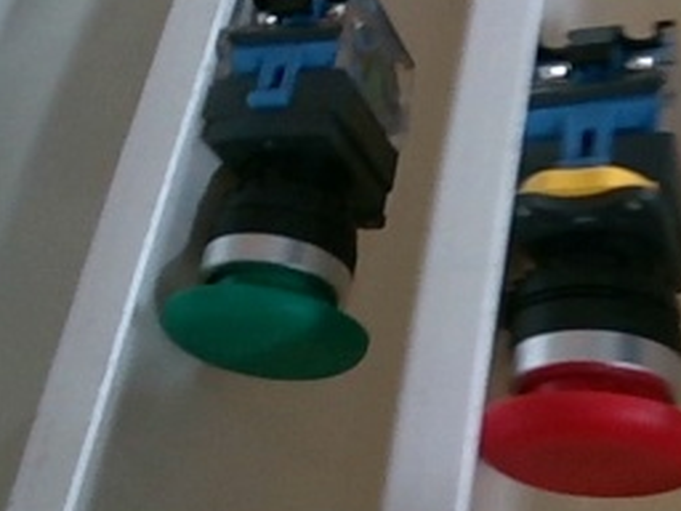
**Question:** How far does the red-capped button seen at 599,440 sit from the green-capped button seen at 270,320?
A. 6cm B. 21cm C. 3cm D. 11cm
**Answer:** A. 6cm

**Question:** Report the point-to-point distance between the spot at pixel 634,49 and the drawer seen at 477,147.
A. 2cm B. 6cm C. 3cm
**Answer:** C. 3cm

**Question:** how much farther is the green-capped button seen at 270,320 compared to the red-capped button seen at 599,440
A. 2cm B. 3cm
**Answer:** B. 3cm

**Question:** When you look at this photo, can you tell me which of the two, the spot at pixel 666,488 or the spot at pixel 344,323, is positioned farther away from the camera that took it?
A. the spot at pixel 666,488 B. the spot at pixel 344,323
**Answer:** B. the spot at pixel 344,323

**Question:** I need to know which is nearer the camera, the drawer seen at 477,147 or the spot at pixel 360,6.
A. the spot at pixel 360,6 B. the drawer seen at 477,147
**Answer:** B. the drawer seen at 477,147

